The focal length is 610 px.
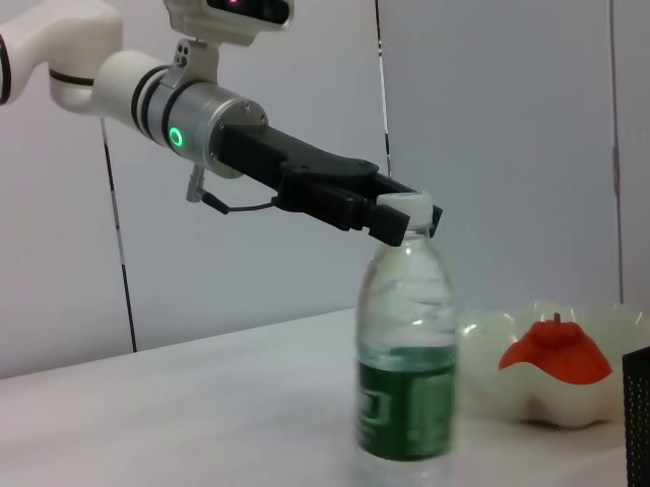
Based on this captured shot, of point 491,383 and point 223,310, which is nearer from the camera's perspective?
point 491,383

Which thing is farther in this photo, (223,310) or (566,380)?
(223,310)

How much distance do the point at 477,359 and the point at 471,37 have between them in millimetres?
394

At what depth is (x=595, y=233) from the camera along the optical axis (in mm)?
624

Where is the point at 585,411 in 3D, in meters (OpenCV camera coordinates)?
(0.184, 0.121, 0.450)

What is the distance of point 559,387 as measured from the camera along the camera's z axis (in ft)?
1.425

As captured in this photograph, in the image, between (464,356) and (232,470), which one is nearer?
(232,470)

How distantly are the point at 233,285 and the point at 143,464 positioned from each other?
0.415m

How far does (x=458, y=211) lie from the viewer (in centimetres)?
81.4

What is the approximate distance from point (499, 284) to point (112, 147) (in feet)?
1.729

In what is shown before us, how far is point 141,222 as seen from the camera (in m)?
0.832

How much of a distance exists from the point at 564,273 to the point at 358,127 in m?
0.393

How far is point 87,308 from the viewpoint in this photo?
0.815 metres

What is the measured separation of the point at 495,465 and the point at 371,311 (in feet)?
0.505

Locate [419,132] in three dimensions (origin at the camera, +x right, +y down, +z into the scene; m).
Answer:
(0.124, -0.159, 0.865)

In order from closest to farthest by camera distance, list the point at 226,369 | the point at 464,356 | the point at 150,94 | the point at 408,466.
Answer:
the point at 408,466 → the point at 150,94 → the point at 464,356 → the point at 226,369

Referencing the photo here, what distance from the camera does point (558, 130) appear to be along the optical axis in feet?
2.129

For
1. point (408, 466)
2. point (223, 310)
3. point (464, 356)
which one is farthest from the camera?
point (223, 310)

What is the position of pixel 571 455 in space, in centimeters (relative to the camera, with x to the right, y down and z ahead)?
(16.8, 14.8, 43.7)

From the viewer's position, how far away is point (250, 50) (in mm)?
860

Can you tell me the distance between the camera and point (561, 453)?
0.442 meters

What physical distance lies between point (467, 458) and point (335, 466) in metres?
0.096

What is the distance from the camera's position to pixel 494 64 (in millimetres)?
719
